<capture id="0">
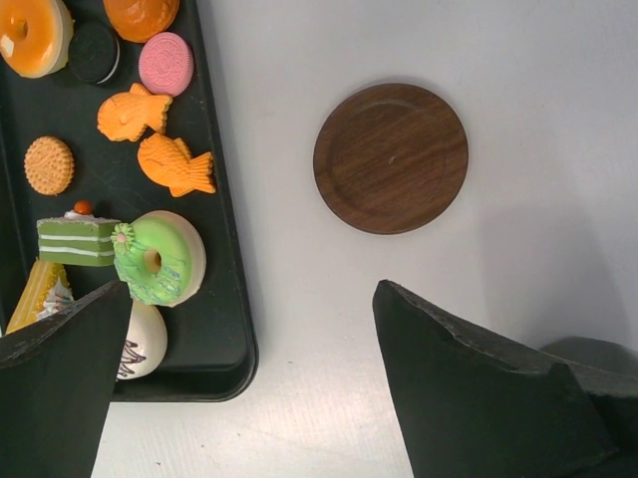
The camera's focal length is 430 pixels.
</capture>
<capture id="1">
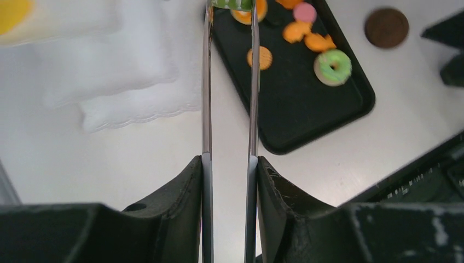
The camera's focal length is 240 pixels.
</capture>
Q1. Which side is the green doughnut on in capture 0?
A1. left

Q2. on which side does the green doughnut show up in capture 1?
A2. right

